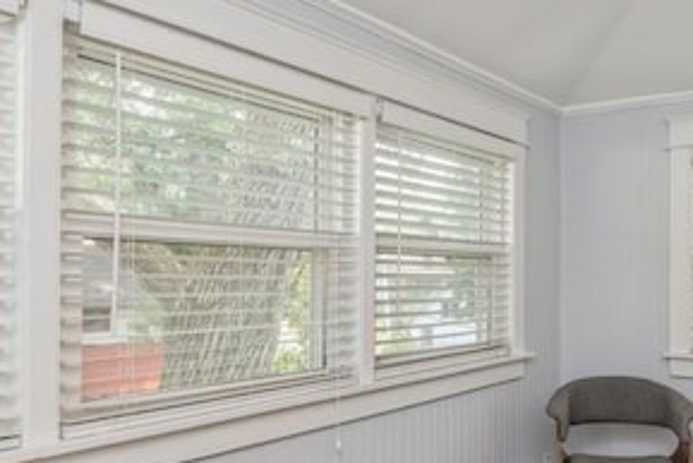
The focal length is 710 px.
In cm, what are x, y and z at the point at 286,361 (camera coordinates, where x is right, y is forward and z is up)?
(-17, 223, -40)

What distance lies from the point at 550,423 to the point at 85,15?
2545 millimetres

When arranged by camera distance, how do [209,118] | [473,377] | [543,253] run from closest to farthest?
1. [209,118]
2. [473,377]
3. [543,253]

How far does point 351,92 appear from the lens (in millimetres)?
2325

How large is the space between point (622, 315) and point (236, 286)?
6.42 feet

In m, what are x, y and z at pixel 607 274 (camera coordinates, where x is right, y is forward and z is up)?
(1.26, 3.26, -0.20)

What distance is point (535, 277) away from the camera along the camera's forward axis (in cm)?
325

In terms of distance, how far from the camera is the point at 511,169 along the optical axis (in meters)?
3.12

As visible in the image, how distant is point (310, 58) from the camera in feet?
7.17

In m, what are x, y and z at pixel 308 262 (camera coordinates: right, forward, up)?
(-0.10, 2.28, -0.10)

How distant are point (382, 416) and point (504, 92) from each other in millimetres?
1500

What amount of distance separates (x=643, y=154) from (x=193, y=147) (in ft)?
7.01

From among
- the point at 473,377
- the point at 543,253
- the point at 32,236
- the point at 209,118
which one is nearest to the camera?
the point at 32,236

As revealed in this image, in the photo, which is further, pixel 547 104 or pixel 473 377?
pixel 547 104

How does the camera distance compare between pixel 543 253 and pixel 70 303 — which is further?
pixel 543 253

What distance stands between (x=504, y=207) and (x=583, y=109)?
0.72 m

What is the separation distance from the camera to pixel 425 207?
107 inches

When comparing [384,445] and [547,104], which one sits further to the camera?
[547,104]

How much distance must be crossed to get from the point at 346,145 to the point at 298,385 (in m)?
0.77

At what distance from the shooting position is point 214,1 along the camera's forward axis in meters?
1.97

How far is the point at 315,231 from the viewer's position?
2.27 metres

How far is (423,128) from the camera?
103 inches

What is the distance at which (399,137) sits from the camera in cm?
261
